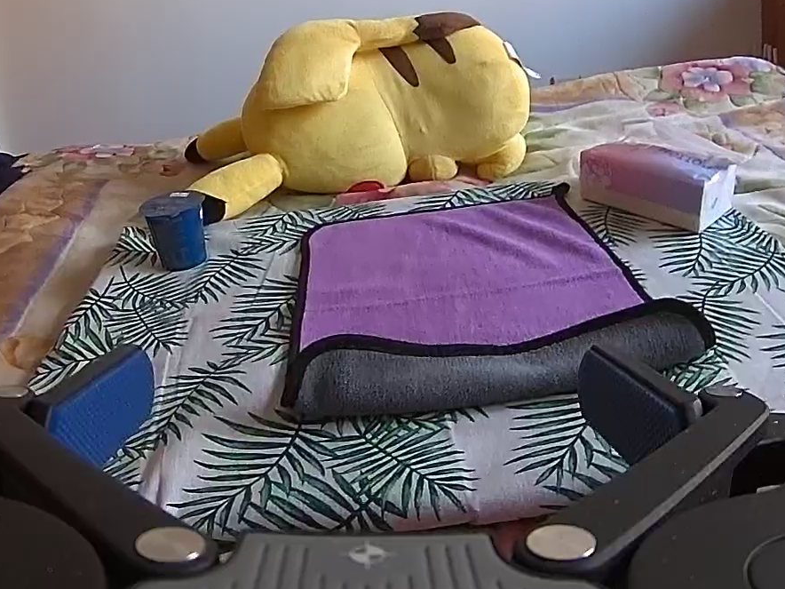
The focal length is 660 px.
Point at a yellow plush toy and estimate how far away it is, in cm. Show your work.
Position in the image: (381, 100)
Edge pixels: (343, 20), (367, 180)
Size in the image = √((367 - 343)² + (180 - 20)²) = 162 px
Actual size ≈ 21.1 cm
Distance from the camera = focal length × actual size / size in the image = 660 × 21.1 / 162 = 86.0 cm
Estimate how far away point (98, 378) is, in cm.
11.3
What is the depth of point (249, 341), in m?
0.515
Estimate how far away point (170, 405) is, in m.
0.441
